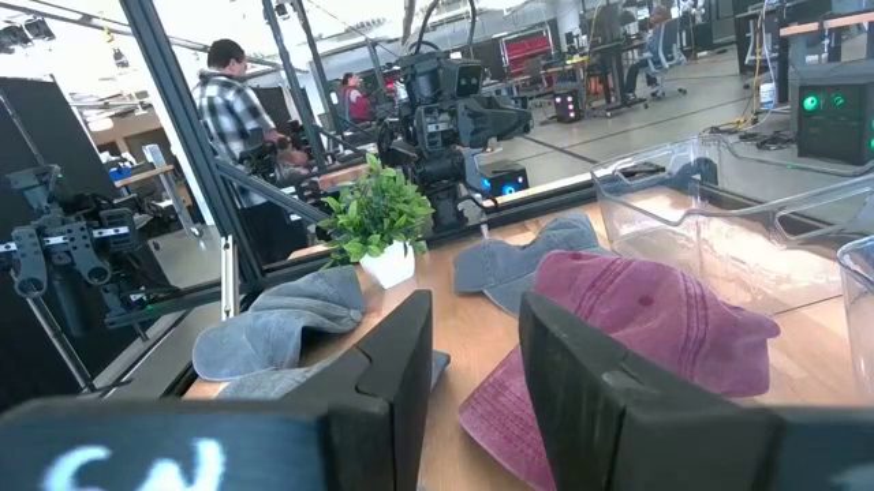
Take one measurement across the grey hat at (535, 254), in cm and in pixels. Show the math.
Physical size: about 16.4 cm
Opposite edges: (474, 293), (588, 221)
Apparent size = sqrt((588 - 474)^2 + (293 - 221)^2) = 135 px
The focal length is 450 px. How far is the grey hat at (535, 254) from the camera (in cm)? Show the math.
Depth = focal length * physical size / apparent size = 450 * 16.4 / 135 = 54.7 cm
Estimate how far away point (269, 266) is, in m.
0.816
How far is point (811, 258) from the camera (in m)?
0.432
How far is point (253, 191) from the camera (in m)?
0.743
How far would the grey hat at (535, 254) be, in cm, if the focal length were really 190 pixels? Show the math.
Depth = focal length * physical size / apparent size = 190 * 16.4 / 135 = 23.1 cm
